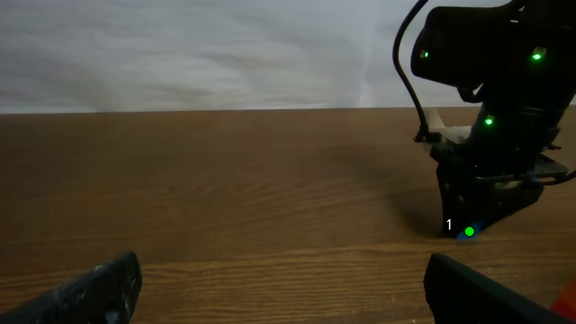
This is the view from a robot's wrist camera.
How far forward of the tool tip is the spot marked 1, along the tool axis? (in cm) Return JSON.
{"result_cm": 18.9}
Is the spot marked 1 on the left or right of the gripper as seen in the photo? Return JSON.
{"result": "right"}
